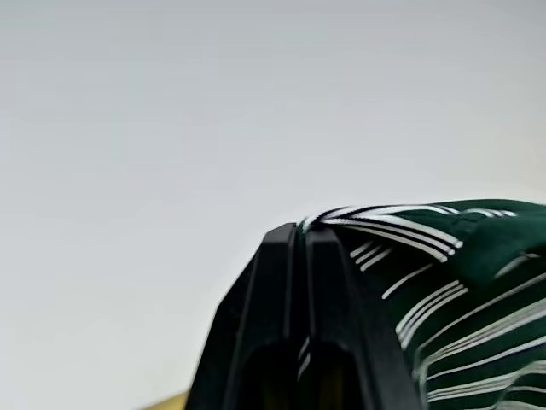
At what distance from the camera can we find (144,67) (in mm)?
338

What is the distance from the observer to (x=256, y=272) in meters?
0.066

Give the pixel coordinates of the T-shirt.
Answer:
(452, 281)

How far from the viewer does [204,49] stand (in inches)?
14.04

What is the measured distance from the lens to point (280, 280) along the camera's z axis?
6.4 centimetres

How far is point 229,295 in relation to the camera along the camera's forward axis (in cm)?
6.3
